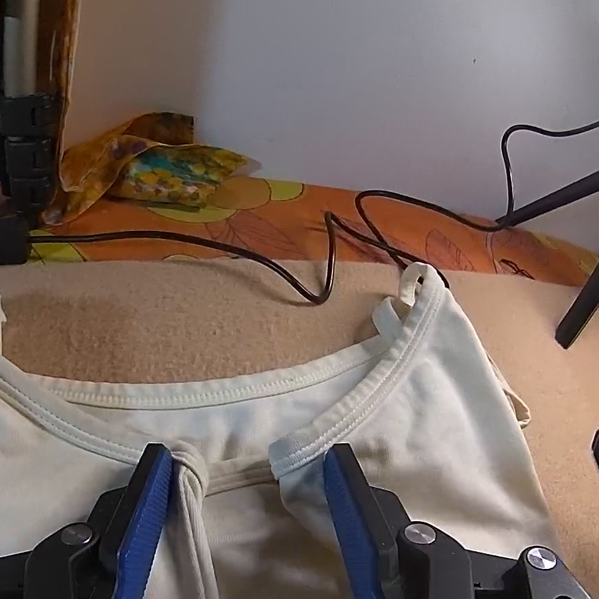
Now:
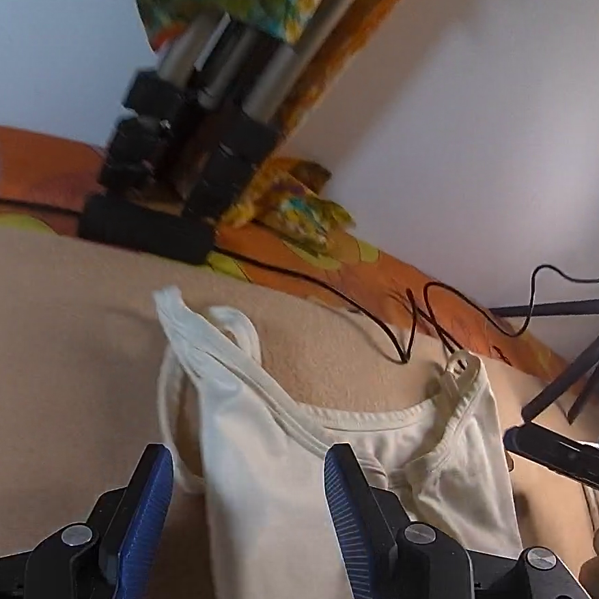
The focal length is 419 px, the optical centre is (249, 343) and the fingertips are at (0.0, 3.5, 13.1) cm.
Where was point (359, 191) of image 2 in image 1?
[235, 122]
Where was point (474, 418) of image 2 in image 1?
[430, 356]
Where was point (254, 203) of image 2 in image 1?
[99, 180]
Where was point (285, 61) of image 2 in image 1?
[13, 31]
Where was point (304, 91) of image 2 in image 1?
[62, 46]
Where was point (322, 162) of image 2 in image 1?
[174, 108]
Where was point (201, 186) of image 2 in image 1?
[13, 184]
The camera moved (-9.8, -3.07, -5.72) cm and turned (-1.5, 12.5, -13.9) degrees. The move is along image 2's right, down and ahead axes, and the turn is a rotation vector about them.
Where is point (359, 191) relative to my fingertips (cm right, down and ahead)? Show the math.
In image 1: (235, 122)
Lens distortion: large, but it mostly cancels out here
Without the rotation = (235, 122) rotated by (1.5, -12.5, 13.9) degrees = (199, 96)
Parallax in x = 199 - 359 = -160 px
Pixels from centre = 199 - 249 = -50 px
Depth = (focal length · move right - pixels from centre · move ahead) / parallax = (419 · (-9.8) - (-50) · (-5.72)) / (-160) = (-4106.2 - 286) / (-160) = -4392.2 / (-160) = 27.5 cm
Right of the camera ≈ 7.8 cm
Down from the camera ≈ -10.7 cm
Offset = (right, down, depth) - fingertips = (7.8, -10.7, 27.5) - (0.0, 3.5, 13.1) = (7.8, -14.2, 14.4) cm
Is that point where the fingertips would close? no
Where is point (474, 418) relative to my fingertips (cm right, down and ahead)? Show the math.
In image 1: (430, 356)
Lens distortion: too large to triangulate
Estimated depth ≈ 20.9 cm
Right of the camera ≈ 12.7 cm
Down from the camera ≈ 4.2 cm
Offset = (right, down, depth) - fingertips = (12.7, 4.2, 20.9) - (0.0, 3.5, 13.1) = (12.7, 0.7, 7.8) cm
Is that point where the fingertips would close? no
